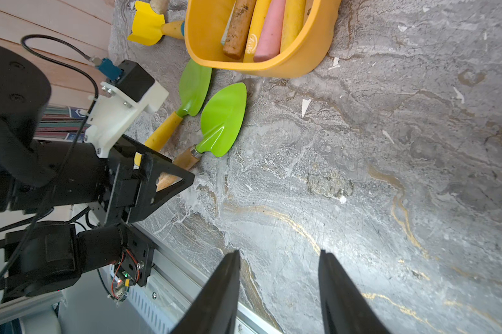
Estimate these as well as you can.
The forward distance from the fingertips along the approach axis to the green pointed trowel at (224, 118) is 7.6 in.
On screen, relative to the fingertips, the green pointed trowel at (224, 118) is higher.
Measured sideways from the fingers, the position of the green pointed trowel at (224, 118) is 2.9 in to the left.
